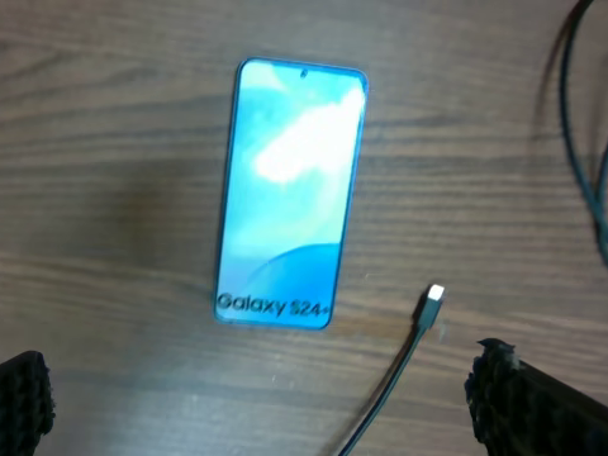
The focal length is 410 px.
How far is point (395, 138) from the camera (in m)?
0.253
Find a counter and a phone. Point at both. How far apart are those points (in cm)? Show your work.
Counter: at (33, 152), depth ≈ 24.1 cm
Phone: at (288, 194), depth ≈ 24.6 cm
Gap in the image plane ≈ 15.2 cm
Depth gap = 24.6 - 24.1 = 0.5 cm
Total distance = √(gap in the image plane² + depth gap²) = √(15.2² + 0.5²) = 15.2 cm
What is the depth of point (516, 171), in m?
0.261
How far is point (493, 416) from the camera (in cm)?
7.9
